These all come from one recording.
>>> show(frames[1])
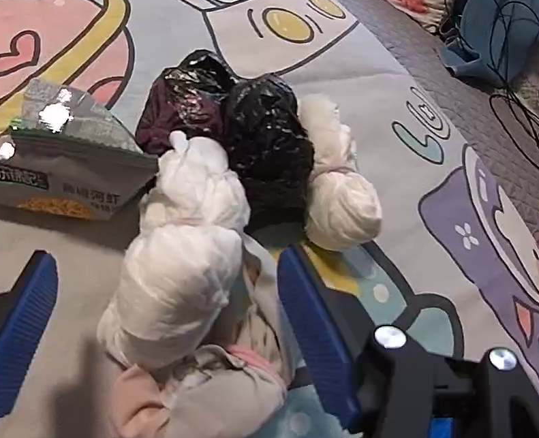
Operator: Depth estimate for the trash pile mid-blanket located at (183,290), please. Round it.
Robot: 11 centimeters.
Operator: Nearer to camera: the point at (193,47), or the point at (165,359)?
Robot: The point at (165,359) is closer.
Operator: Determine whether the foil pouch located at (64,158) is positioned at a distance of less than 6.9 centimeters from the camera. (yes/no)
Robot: No
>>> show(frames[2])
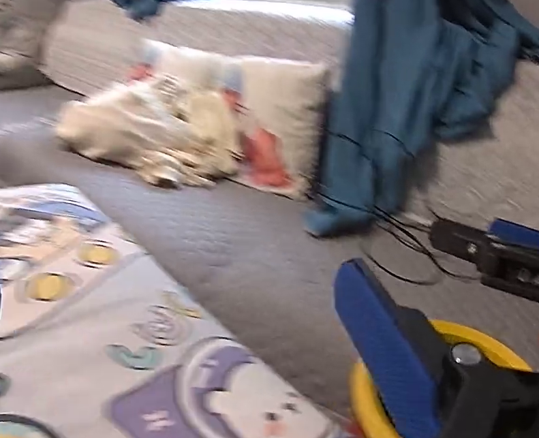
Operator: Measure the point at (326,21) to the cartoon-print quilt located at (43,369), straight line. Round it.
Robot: The distance is about 125 centimeters.
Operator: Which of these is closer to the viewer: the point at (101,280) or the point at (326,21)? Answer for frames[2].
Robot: Going with the point at (101,280).
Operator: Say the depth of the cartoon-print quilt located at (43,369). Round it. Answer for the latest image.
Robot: The depth is 33 centimeters.
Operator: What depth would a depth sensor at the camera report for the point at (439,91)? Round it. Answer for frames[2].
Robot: I'd estimate 99 centimeters.
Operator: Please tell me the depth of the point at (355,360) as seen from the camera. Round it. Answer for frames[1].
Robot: Close to 8 centimeters.
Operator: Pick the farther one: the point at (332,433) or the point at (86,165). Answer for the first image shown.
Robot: The point at (332,433), by depth.
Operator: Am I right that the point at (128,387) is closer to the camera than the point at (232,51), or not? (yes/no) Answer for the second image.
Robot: Yes
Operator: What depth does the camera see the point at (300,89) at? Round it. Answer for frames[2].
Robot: 110 centimeters from the camera.
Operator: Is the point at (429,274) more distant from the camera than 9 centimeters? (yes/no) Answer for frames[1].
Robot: Yes
